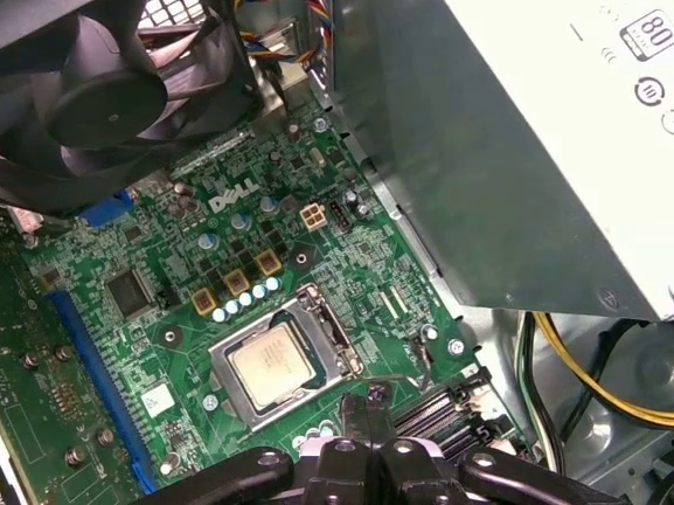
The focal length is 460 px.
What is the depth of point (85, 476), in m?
0.18
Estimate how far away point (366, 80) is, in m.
0.18
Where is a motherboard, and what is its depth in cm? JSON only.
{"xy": [172, 336], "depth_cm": 22.9}
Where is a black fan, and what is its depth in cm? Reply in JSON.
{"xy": [76, 112], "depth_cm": 13.3}
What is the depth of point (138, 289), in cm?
23.1
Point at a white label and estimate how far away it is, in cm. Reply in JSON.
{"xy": [157, 400], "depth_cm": 22.4}
